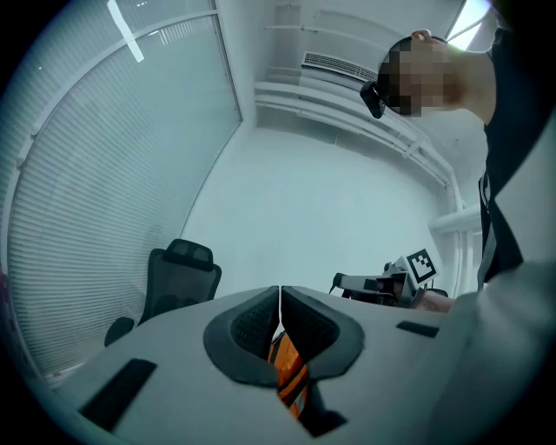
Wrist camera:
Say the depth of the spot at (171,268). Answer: Roughly 0.711 m
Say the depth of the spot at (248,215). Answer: Roughly 1.250 m
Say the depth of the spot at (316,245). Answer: Roughly 1.175 m
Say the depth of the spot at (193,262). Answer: Roughly 0.816 m
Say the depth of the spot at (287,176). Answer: Roughly 1.381 m
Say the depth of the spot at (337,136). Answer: Roughly 1.592 m
